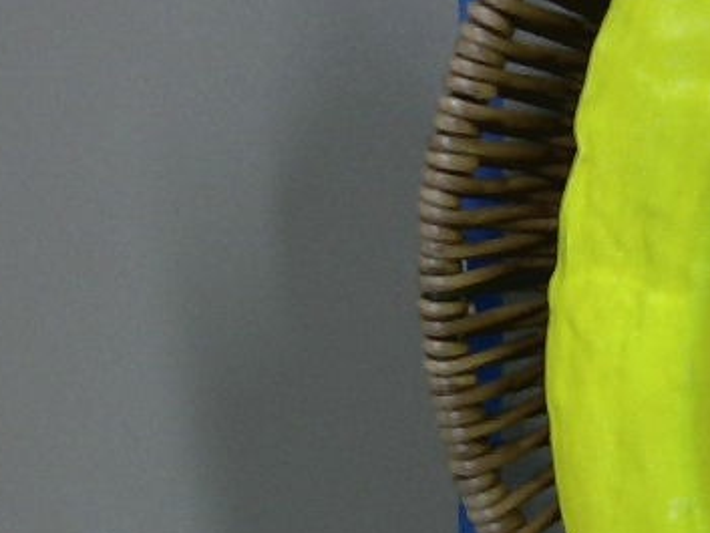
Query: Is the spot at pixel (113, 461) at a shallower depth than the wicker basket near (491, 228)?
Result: no
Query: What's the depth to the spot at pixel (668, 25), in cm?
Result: 13.8 cm
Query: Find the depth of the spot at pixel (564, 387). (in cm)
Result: 16.6 cm
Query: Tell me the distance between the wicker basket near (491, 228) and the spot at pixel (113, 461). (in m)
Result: 0.132 m
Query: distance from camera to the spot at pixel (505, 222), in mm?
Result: 175 mm
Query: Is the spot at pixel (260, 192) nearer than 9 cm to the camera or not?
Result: no
